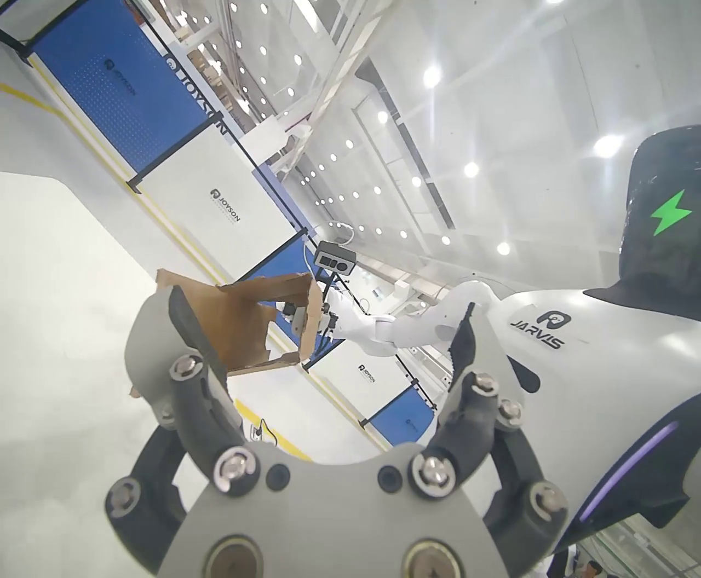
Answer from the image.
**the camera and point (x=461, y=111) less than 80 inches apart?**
No

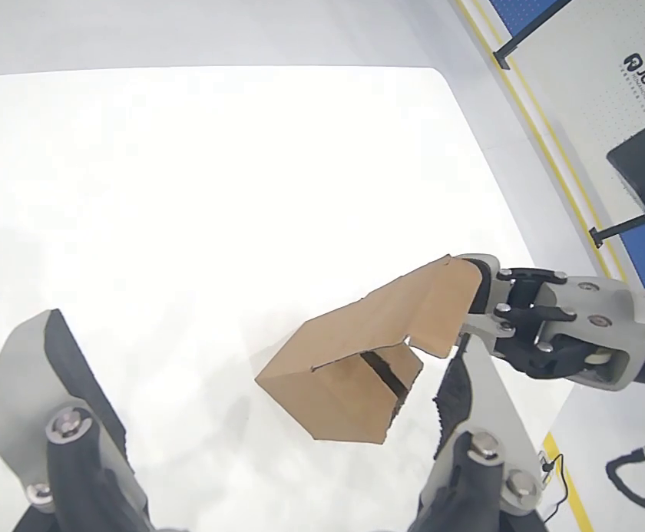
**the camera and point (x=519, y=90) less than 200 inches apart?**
Yes

